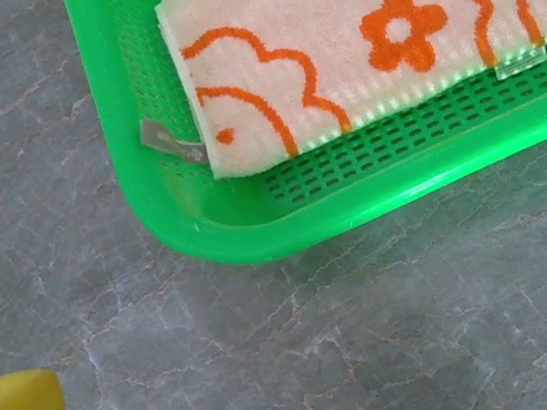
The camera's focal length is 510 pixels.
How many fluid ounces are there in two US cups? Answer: There are 16 US fluid ounces in two US cups.
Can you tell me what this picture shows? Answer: A patterned cloth lies in a plastic basket with a perforated base, on a marbled surface, with a bit of something yellow at the lower left corner.
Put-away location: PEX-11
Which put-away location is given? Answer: The put-away location given is PEX-11.
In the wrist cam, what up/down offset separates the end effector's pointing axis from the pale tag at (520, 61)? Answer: Up: 1.7 centimeters.
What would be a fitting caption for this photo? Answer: Flower-patterned towel in a basket
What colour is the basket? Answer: The basket is bright green.
